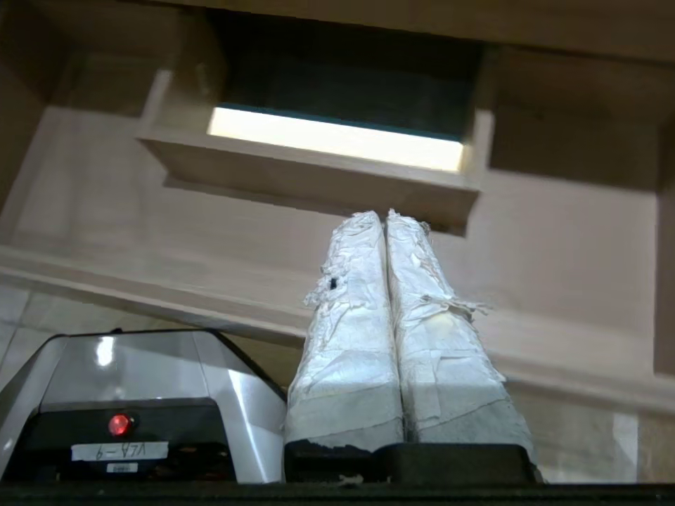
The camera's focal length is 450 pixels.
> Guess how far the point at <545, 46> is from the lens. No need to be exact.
roughly 0.53 m
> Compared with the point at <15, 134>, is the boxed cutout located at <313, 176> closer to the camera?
yes
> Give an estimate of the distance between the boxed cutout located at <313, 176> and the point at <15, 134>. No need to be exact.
roughly 0.48 m
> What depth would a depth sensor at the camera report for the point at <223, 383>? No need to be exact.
roughly 0.59 m
